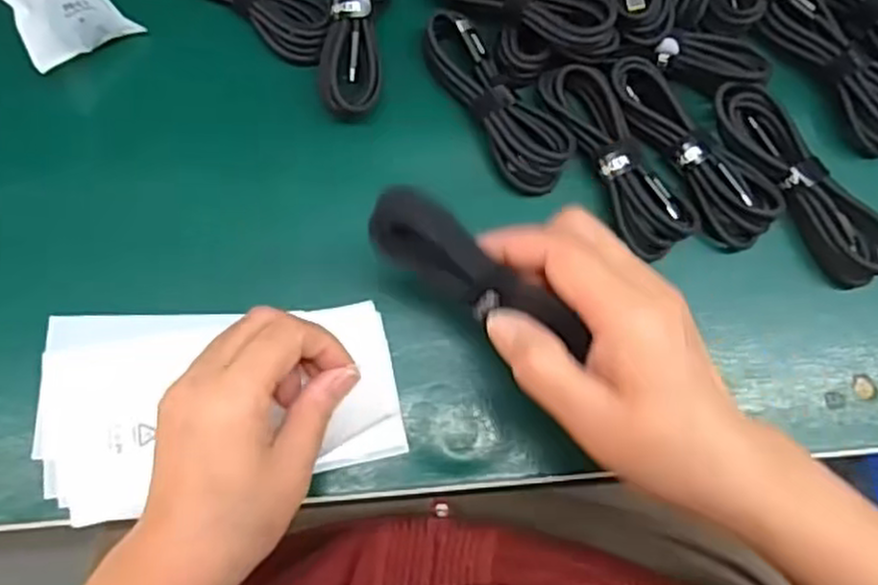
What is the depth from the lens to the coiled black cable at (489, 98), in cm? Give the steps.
Opposite edges: (424, 30), (557, 181)
Physical size parallel to the image plane: about 10.6 cm
Apparent size = sqrt((557 - 424)^2 + (181 - 30)^2) = 201 px
Focal length: about 750 px
Distance from the camera = focal length * physical size / apparent size = 750 * 10.6 / 201 = 39.6 cm
